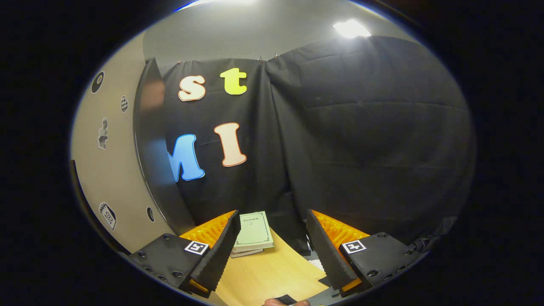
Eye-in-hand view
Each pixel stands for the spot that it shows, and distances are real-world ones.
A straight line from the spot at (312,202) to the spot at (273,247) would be 45.3 cm long.
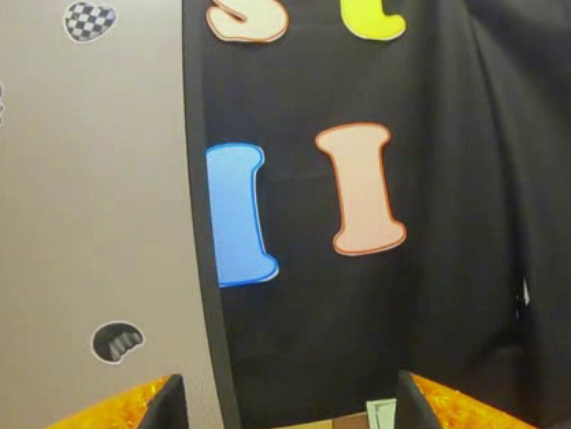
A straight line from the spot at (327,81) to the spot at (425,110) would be 23.7 cm long.
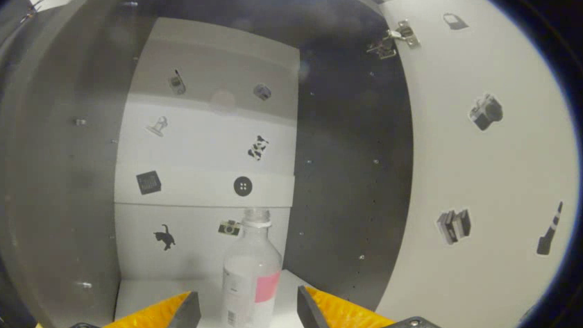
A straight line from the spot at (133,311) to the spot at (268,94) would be 55.8 cm long.
